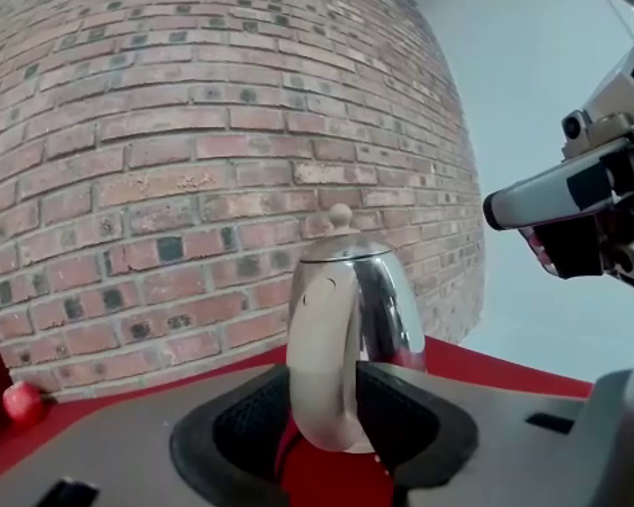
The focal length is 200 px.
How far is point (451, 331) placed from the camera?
2.476 feet

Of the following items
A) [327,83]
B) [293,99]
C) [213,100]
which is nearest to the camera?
[213,100]

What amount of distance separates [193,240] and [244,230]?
9.0cm

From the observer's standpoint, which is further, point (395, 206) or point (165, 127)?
point (395, 206)

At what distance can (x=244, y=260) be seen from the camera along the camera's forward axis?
14.03 inches

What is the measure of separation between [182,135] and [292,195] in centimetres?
23.3

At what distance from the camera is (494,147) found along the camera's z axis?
789 mm

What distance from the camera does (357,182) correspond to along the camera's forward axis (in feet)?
1.570

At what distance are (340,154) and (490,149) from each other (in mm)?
977

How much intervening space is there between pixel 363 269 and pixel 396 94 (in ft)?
2.398

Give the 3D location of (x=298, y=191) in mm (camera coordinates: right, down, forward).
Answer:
(-37, -126, 406)

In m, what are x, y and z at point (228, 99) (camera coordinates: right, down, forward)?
(-0.173, -0.302, 0.329)

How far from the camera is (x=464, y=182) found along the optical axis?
2.593ft

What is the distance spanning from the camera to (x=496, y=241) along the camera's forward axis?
2.889 feet

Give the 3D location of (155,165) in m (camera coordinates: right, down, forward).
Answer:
(-0.271, -0.153, 0.279)

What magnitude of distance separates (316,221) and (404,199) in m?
0.310

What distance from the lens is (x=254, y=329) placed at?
36.5 centimetres

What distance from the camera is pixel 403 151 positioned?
0.566m

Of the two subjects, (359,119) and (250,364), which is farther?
(359,119)

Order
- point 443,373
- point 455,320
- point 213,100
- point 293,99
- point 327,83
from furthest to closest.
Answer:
point 455,320 → point 327,83 → point 293,99 → point 213,100 → point 443,373

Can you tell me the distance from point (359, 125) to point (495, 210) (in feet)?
1.630

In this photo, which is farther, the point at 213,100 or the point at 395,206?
the point at 395,206

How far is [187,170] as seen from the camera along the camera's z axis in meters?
0.306
